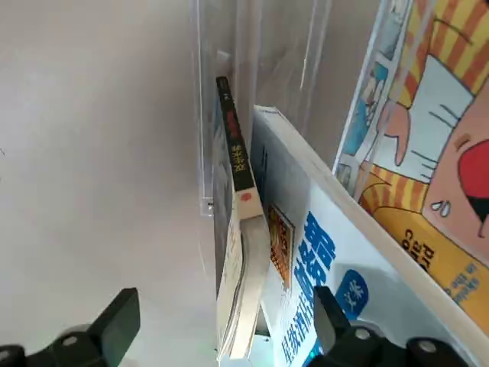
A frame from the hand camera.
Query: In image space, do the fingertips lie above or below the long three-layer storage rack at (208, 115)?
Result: below
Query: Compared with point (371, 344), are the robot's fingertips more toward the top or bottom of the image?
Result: top
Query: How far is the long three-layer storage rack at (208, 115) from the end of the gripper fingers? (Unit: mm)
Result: ~226 millimeters
